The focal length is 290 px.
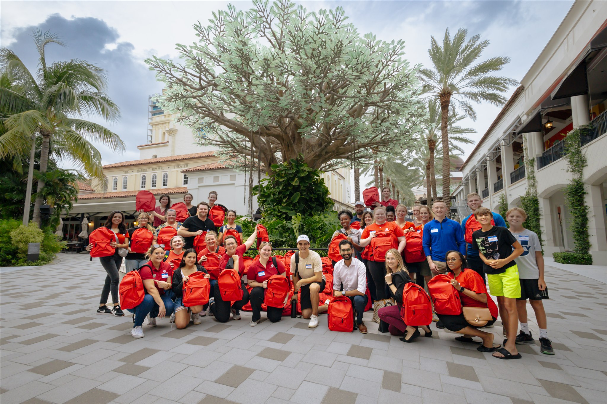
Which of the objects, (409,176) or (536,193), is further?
(409,176)

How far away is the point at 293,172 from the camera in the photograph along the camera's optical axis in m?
9.18

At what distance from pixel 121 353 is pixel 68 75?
701 inches

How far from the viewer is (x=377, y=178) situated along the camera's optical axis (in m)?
27.9

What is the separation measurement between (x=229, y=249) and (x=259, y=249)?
0.54m

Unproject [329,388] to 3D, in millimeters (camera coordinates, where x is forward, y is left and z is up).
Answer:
(2938, -259, -1871)

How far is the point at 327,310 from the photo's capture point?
5605 millimetres

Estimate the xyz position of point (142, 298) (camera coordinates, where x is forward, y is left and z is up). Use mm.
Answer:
(4434, 2437, -1459)

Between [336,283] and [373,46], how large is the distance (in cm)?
739

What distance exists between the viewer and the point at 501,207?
23625mm

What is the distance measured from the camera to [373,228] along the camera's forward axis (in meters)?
5.35

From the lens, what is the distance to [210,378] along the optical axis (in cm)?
311

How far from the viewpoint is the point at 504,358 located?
11.9ft

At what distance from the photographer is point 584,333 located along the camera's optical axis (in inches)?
180

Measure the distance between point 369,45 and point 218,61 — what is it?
4853 millimetres

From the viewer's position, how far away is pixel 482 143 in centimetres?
3022

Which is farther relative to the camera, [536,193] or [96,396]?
[536,193]

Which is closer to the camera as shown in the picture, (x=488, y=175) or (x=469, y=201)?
(x=469, y=201)

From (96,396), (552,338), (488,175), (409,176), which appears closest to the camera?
(96,396)

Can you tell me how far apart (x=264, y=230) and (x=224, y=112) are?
20.2ft

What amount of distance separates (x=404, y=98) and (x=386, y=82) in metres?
0.81

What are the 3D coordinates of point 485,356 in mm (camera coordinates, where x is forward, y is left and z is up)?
(3686, -2286, -1946)

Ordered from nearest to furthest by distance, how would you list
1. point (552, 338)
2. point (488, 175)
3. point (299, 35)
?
point (552, 338) → point (299, 35) → point (488, 175)
